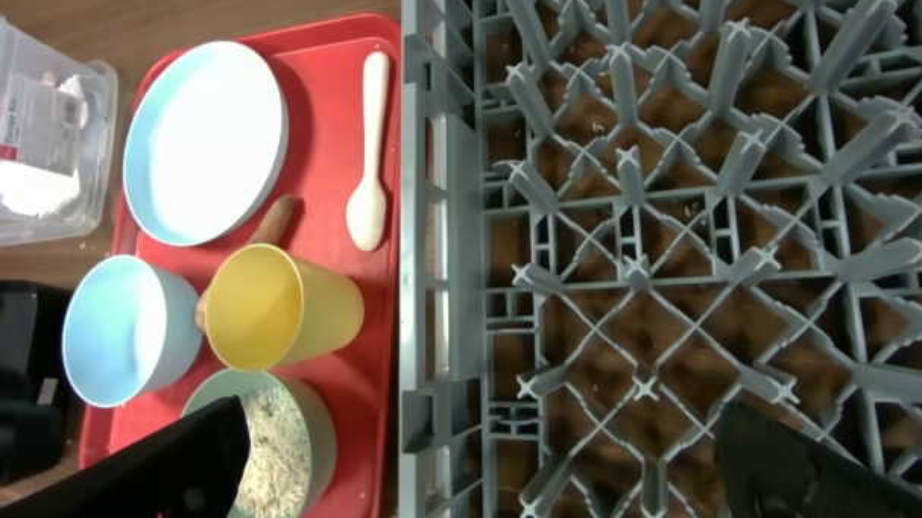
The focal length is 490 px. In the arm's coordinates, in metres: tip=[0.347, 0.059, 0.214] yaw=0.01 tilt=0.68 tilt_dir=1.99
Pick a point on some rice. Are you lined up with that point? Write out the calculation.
Rice: at (275, 480)
Spot straight below the gripper: (595, 364)
Gap right in the image: about -0.228 m
Gap up in the image: about -0.087 m
Image right, in the arm's axes = (cos(yaw), sin(yaw)) = (cos(0.01), sin(0.01)) = (1.000, 0.010)
Image up, in the arm's axes = (-sin(yaw), cos(yaw)) = (-0.010, 1.000)
Move = gap right * image right + gap up * image up = -0.228 * (1.000, 0.010) + (-0.087) * (-0.010, 1.000) = (-0.227, -0.089) m
Goal = tip + move = (0.347, 0.059) + (-0.227, -0.089) = (0.120, -0.030) m
Distance to move = sqrt((-0.227)^2 + (-0.089)^2) = 0.244 m
Lined up (within 0.02 m)? 0.244 >= 0.02, so no
